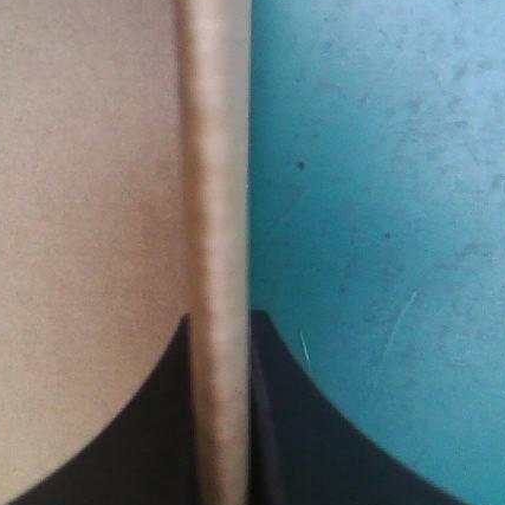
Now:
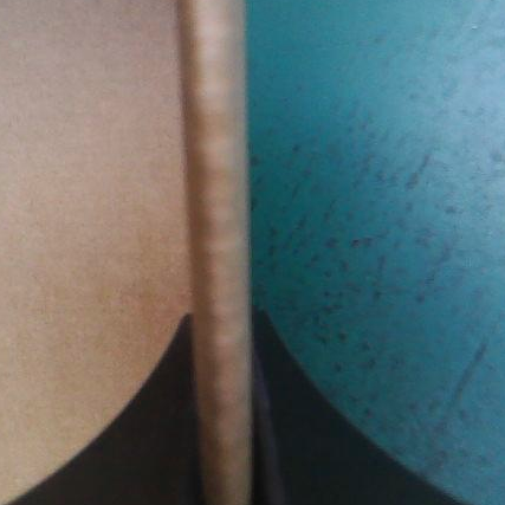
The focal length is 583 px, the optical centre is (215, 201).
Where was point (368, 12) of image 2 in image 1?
out of view
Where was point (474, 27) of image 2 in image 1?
out of view
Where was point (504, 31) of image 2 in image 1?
out of view
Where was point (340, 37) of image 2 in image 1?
out of view
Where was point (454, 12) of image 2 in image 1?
out of view
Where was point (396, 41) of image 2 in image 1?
out of view
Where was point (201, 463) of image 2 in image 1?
on the gripper
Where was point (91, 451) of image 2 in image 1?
on the gripper
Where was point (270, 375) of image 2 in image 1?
on the gripper
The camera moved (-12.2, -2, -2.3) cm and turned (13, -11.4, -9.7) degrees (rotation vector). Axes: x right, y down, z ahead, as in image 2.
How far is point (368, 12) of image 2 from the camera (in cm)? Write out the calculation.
In image 1: out of view, so can't triangulate
Estimated depth ≈ 24.4 cm
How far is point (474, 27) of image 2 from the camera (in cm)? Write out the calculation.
In image 1: out of view, so can't triangulate
Estimated depth ≈ 22.7 cm
